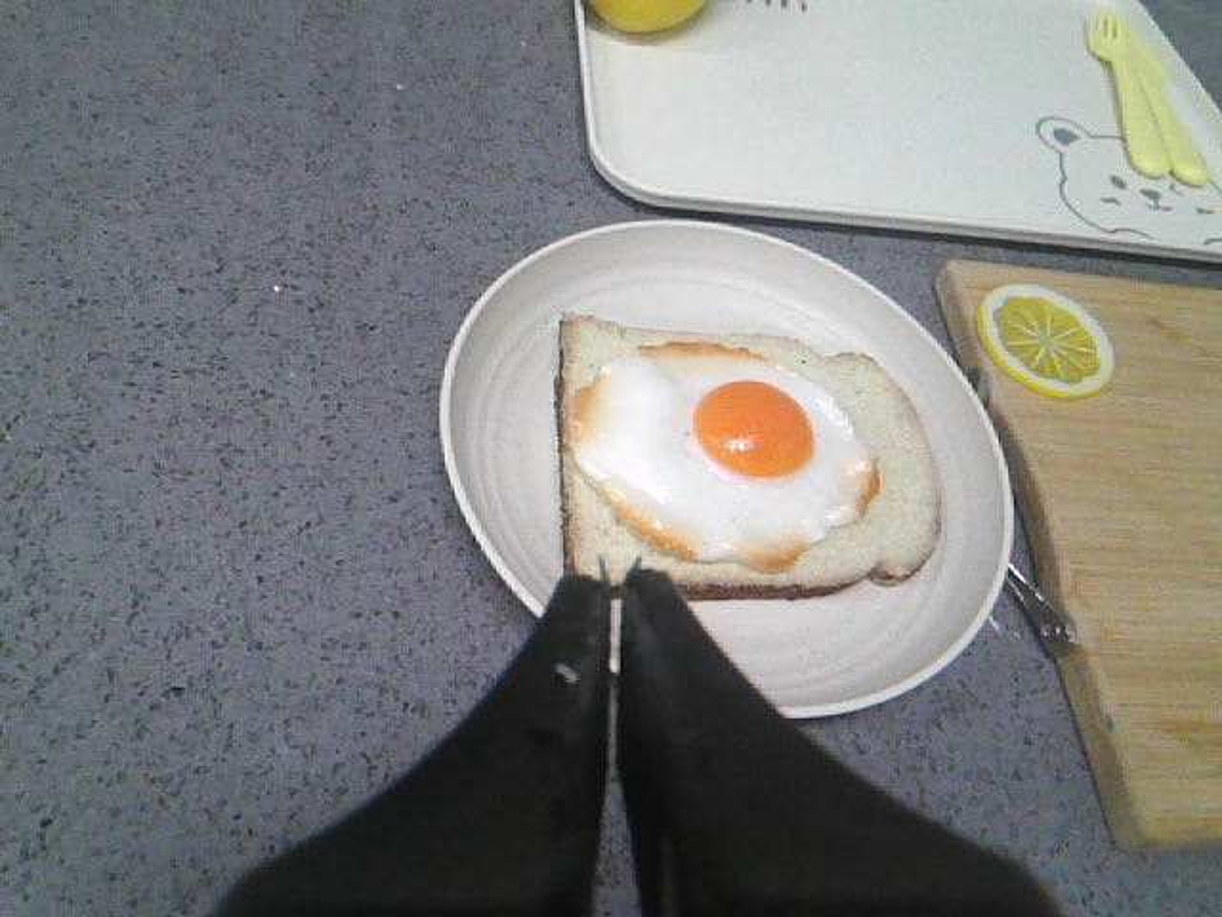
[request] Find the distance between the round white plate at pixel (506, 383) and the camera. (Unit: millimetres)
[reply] 334
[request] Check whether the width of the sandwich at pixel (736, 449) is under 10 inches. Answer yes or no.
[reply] yes
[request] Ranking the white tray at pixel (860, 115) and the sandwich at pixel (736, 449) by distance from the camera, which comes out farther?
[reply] white tray
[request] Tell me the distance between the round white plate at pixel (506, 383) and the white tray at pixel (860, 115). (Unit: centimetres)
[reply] 27.2
